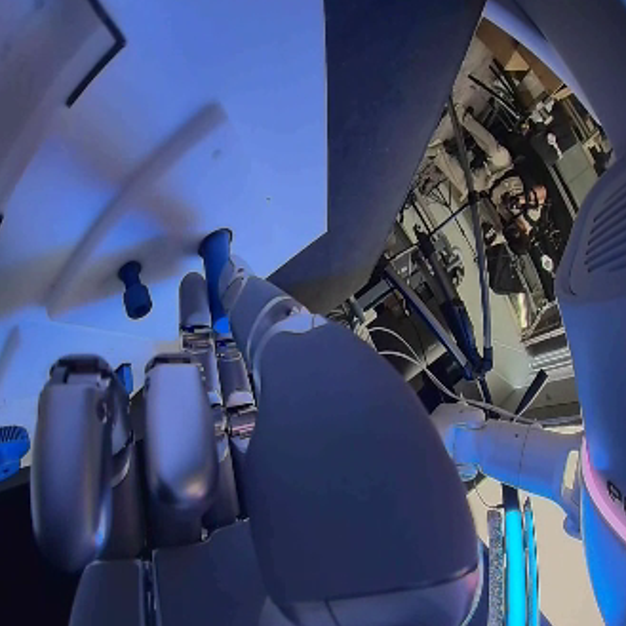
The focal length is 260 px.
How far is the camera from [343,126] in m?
0.148

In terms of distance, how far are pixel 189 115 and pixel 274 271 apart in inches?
6.63

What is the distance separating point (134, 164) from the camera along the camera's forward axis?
0.254 feet

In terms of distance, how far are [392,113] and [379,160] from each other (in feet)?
0.149

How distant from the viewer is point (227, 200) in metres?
0.128

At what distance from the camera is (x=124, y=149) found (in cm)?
7.1

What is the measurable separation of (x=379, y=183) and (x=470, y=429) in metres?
0.386

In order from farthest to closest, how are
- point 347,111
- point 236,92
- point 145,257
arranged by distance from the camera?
point 347,111 → point 145,257 → point 236,92

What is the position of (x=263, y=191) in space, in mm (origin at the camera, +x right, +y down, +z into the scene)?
(-27, -57, 144)

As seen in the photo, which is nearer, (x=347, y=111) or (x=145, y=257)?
(x=145, y=257)

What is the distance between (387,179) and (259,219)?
15.0 centimetres

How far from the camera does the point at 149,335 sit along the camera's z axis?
166mm

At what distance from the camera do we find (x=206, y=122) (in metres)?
0.087

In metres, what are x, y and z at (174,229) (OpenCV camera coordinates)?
(-0.066, -0.035, 0.113)

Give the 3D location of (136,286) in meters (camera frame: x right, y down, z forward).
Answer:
(-0.082, -0.013, 0.103)

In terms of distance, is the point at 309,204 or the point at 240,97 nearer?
the point at 240,97

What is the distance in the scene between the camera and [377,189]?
0.251 m

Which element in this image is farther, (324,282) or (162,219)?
(324,282)

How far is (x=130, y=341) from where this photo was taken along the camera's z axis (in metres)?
0.152

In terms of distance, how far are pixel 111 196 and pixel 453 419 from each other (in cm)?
53.1

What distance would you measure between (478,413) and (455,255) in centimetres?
125.1

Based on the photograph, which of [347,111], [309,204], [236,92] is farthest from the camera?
[309,204]

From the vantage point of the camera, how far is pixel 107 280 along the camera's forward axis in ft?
0.330
